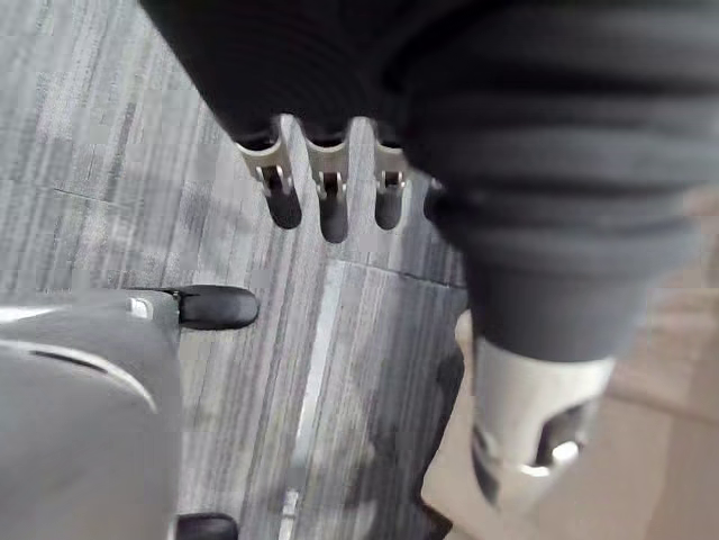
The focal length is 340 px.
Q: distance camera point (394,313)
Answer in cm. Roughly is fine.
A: 64 cm
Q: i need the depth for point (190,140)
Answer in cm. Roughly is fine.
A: 52 cm
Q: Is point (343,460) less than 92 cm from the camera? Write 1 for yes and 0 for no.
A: 1
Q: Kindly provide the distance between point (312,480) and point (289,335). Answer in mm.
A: 246 mm
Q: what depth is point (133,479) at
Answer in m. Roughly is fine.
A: 0.14 m
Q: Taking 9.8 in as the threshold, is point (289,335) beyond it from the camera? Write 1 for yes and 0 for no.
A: 1
